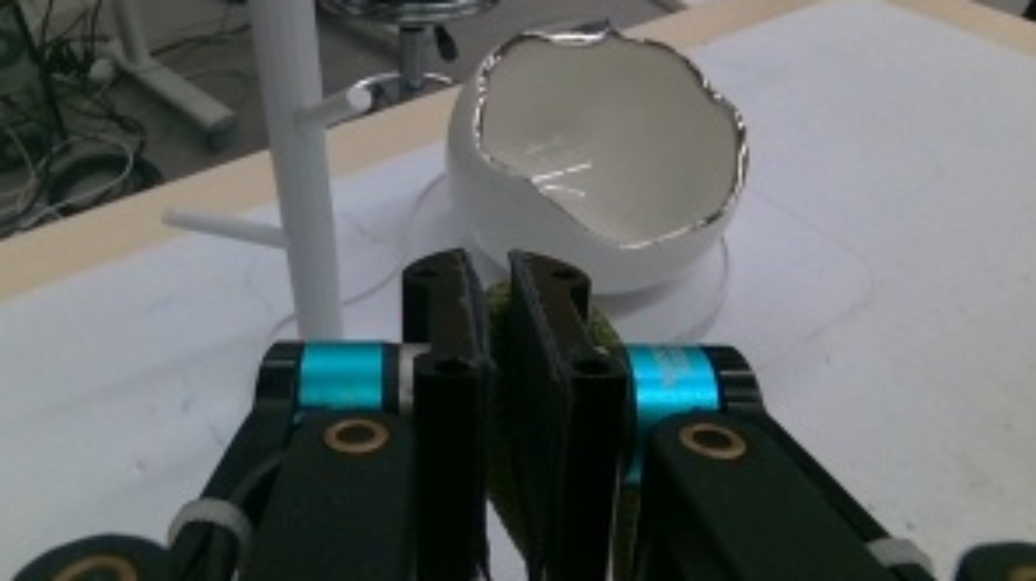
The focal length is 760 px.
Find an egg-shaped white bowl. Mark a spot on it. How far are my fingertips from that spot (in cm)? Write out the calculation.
Where the fingertips would meet: pixel (481, 330), depth: about 11.4 cm
Egg-shaped white bowl: pixel (593, 131), depth: about 39.0 cm
Ahead = object depth - fingertip depth = 39.0 - 11.4 = 27.6 cm
Right of the fingertips: about 8.1 cm
Down from the fingertips: about -8.4 cm
Total distance = sqrt(ahead^2 + right^2 + down^2) = sqrt(27.6^2 + 8.1^2 + (-8.4)^2) = 30.0 cm
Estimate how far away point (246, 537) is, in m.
0.065
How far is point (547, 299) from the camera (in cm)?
9.3
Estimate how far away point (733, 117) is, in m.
0.346
